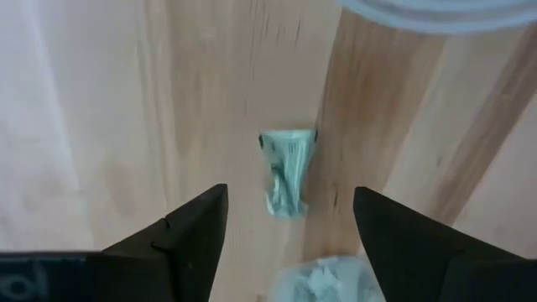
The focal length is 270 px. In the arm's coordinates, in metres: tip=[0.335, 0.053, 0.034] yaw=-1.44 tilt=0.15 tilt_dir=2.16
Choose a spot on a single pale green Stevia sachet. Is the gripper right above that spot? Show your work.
Single pale green Stevia sachet: pixel (285, 170)
Going straight down, the gripper lands at: (299, 162)
Offset right in the picture ≈ -0.008 m
Offset up in the picture ≈ -0.006 m
Picture right, in the arm's axes = (cos(yaw), sin(yaw)) = (cos(-1.44), sin(-1.44)) = (0.130, -0.991)
Picture up, in the arm's axes = (-sin(yaw), cos(yaw)) = (0.991, 0.130)
Move = offset right × picture right + offset up × picture up = -0.008 × (0.130, -0.991) + (-0.006) × (0.991, 0.130) = (-0.007, 0.007) m
New position = tip + move = (0.335, 0.053) + (-0.007, 0.007) = (0.328, 0.060) m
Distance to move = √((-0.007)² + 0.007²) = 0.010 m
Lined up (within 0.02 m)? 0.010 < 0.02, so yes
